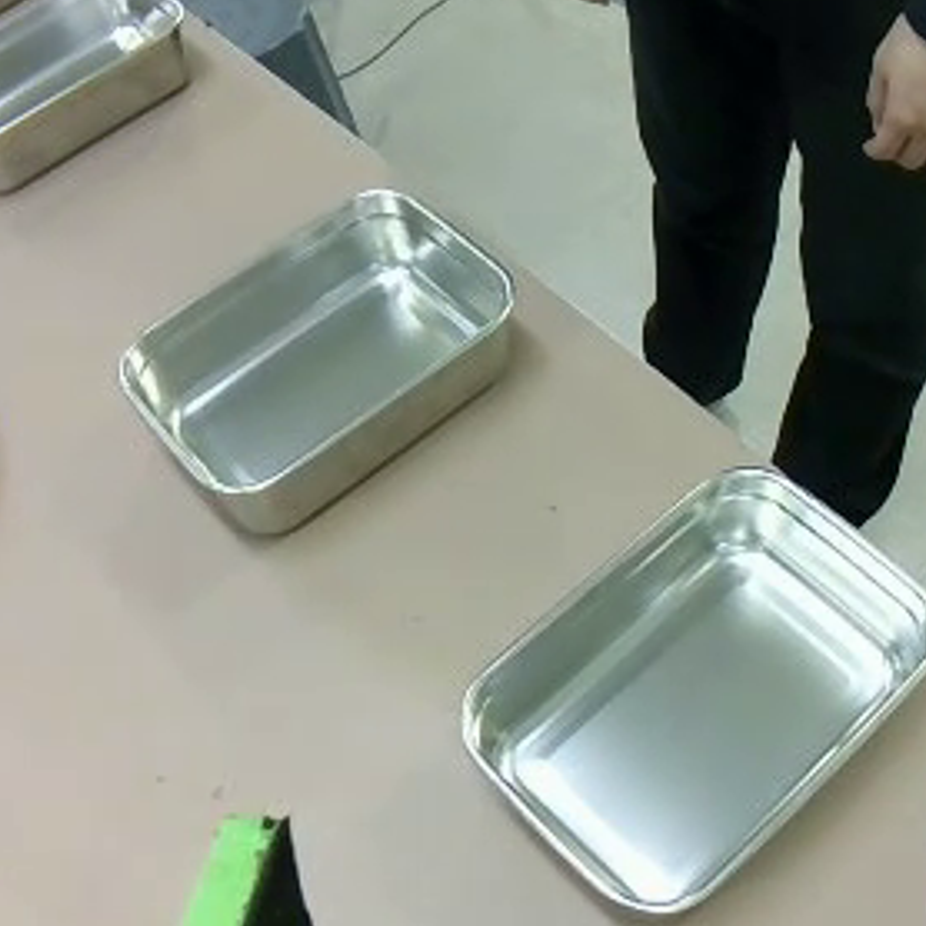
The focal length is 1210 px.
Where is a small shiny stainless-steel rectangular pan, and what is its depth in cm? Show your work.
Location: (314, 364)
Edge pixels: (181, 458), (475, 245)
Span in the image = sqrt((475 - 181)^2 + (458 - 245)^2) = 363 px
Actual span: about 19.0 cm
Distance = focal length * actual span / span in the image = 1210 * 19.0 / 363 = 63.3 cm
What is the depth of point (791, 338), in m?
1.797
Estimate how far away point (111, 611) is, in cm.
56.8
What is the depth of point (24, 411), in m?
0.640
